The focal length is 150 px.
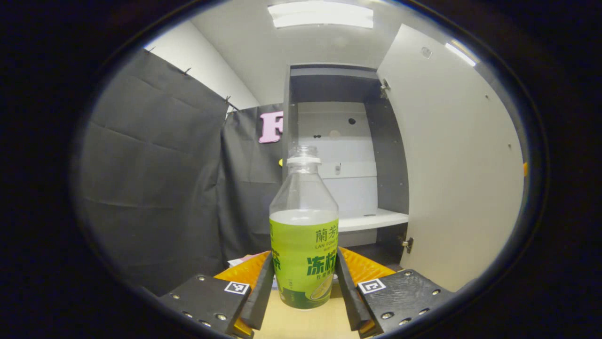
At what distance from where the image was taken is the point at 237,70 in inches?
78.52

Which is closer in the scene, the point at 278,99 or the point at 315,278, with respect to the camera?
the point at 315,278

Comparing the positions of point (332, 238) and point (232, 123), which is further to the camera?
point (232, 123)

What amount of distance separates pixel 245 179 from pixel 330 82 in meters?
0.935

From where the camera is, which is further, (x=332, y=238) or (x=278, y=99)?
(x=278, y=99)

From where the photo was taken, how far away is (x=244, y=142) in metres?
1.246

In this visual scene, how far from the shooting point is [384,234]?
0.529m

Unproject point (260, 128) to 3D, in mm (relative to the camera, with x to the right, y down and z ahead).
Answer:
(-365, -451, 1299)

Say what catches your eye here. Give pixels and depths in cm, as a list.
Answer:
- bottle (304, 235): 9.5 cm

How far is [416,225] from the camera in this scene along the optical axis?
12.41 inches

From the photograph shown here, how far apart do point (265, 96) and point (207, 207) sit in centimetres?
301.3

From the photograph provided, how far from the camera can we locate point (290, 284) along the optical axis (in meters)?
0.093

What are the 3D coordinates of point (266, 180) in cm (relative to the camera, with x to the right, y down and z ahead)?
(-25.1, 7.3, 110.3)

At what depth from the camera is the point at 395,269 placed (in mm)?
325

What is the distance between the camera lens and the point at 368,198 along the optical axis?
0.652 m

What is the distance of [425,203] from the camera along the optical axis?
0.291 meters

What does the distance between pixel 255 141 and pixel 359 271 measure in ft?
4.259

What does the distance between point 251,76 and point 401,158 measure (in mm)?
3011
